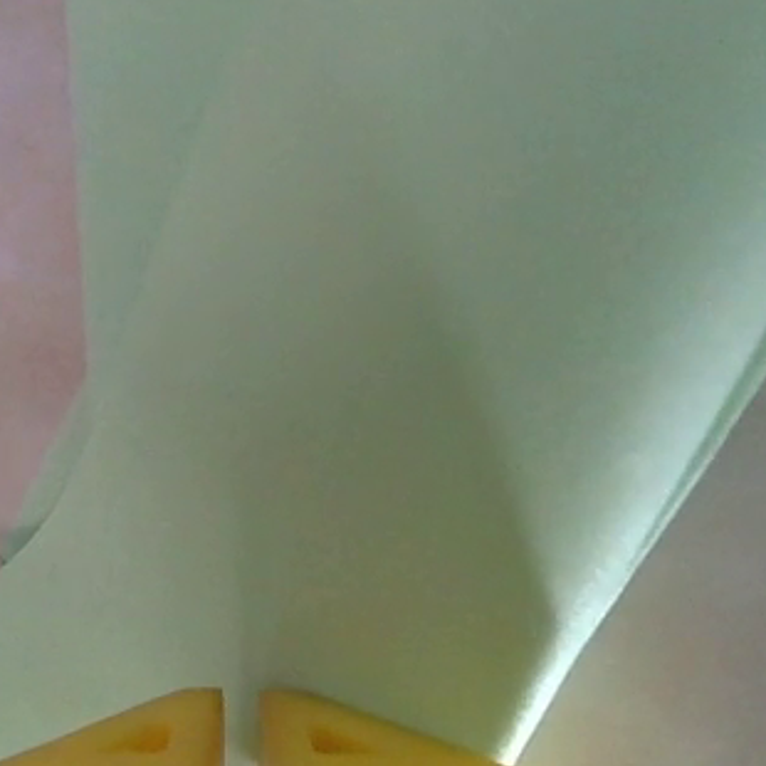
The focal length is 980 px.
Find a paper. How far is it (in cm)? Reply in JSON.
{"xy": [567, 102], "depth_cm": 6.1}
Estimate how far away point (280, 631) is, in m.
0.091
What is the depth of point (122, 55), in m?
0.080
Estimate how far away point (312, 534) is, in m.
0.085
